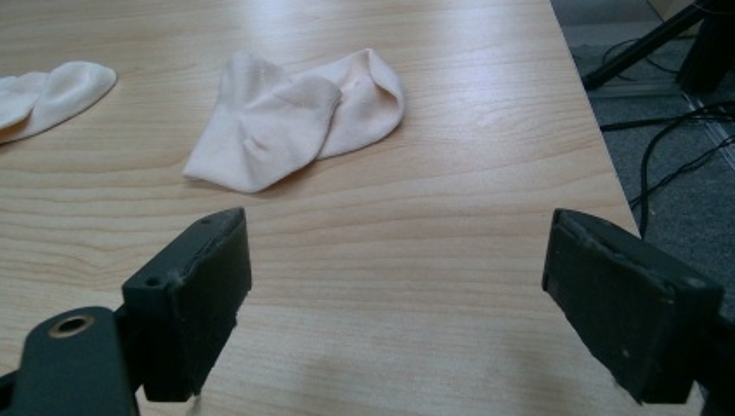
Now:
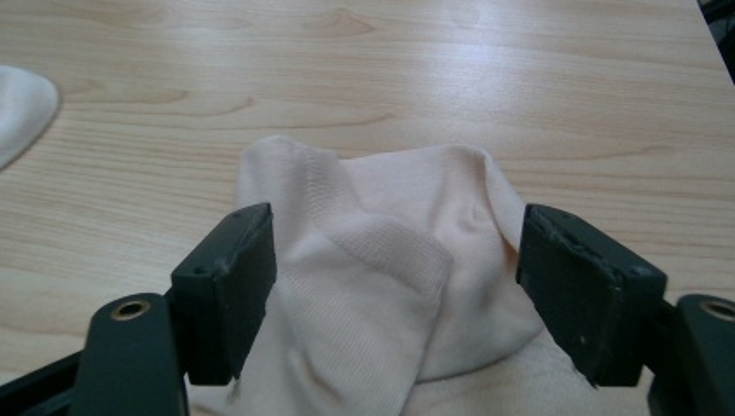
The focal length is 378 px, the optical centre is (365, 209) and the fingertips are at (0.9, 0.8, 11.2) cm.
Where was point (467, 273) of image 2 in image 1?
[353, 100]
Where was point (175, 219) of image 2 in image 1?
[190, 131]
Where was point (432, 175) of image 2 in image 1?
[343, 69]
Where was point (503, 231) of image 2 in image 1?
[379, 86]
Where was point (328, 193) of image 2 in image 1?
[274, 80]
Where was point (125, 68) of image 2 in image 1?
[158, 58]
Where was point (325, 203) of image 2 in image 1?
[272, 84]
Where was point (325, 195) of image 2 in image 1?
[272, 81]
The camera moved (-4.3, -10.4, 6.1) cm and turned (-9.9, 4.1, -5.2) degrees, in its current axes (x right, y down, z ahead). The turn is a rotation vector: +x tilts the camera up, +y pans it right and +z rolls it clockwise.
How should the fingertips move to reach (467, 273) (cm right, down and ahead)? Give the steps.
In image 1: (353, 100)
Lens distortion: small
Corrected for the turn = (353, 100) rotated by (9.9, -4.1, 5.2) degrees = (338, 22)
Shift in y = 22 - 273 = -251 px
Pixels from centre = 22 - 209 = -187 px
Depth = (focal length × move down - pixels from centre × move ahead) / shift = (378 × (-10.4) - (-187) × 6.1) / (-251) = (-3931.2 - (-1140.7)) / (-251) = -2790.5 / (-251) = 11.1 cm
Right of the camera = (x - centre x) × depth / focal length = (467 - 365) × 11.1 / 378 = 3.0 cm
Down from the camera = (y - centre y) × depth / focal length = (273 - 209) × 11.1 / 378 = 1.9 cm
Offset = (right, down, depth) - fingertips = (3.0, 1.9, 11.1) - (0.9, 0.8, 11.2) = (2.1, 1.1, -0.1) cm
Between the fingers? maybe
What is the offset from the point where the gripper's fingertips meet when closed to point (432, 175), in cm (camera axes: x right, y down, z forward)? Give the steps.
In image 1: (343, 69)
Lens distortion: small
Corrected for the turn = (343, 69) rotated by (9.9, -4.1, 5.2) degrees = (330, -15)
Shift in y = -15 - 175 = -190 px
Pixels from centre = -15 - 209 = -224 px
Depth = (focal length × move down - pixels from centre × move ahead) / shift = (378 × (-10.4) - (-224) × 6.1) / (-190) = (-3931.2 - (-1366.4)) / (-190) = -2564.8 / (-190) = 13.5 cm
Right of the camera = (x - centre x) × depth / focal length = (432 - 365) × 13.5 / 378 = 2.4 cm
Down from the camera = (y - centre y) × depth / focal length = (175 - 209) × 13.5 / 378 = -1.2 cm
Offset = (right, down, depth) - fingertips = (2.4, -1.2, 13.5) - (0.9, 0.8, 11.2) = (1.5, -2.0, 2.3) cm
Between the fingers? no
